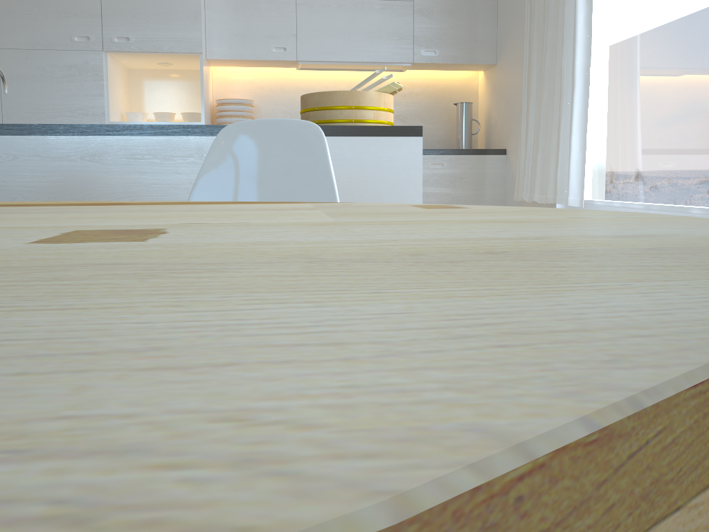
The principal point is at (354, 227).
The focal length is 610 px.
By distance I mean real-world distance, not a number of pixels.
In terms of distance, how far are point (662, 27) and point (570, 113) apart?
611mm

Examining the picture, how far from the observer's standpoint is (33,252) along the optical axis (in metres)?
0.30

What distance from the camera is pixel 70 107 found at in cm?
378

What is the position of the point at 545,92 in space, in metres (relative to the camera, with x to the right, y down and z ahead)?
(1.02, -0.72, 3.29)

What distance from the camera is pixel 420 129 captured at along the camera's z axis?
225 centimetres

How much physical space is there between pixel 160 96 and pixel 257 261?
4.45 metres

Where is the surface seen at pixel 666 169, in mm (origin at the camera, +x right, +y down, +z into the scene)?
(1334, -248, 2621)

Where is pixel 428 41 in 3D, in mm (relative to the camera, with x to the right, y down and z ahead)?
(515, -1282, 4238)

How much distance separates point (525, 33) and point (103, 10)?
2560 mm

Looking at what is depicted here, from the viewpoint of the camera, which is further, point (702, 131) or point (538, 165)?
point (538, 165)

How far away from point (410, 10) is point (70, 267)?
14.0 feet

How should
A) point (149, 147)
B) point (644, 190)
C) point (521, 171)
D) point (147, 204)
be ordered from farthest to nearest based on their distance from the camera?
point (521, 171)
point (644, 190)
point (149, 147)
point (147, 204)

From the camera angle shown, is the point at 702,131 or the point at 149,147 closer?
the point at 149,147

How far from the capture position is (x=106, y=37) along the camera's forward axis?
377 centimetres

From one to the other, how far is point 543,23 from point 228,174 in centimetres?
257

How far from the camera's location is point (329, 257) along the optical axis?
0.90ft

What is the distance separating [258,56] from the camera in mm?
4093

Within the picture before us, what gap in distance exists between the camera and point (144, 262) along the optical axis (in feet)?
0.86

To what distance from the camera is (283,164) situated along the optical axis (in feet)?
4.63

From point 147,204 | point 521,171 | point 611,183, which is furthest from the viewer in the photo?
point 521,171

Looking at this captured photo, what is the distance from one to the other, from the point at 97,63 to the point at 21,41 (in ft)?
1.48

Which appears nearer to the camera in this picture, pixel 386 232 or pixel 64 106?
pixel 386 232

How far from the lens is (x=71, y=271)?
236 mm
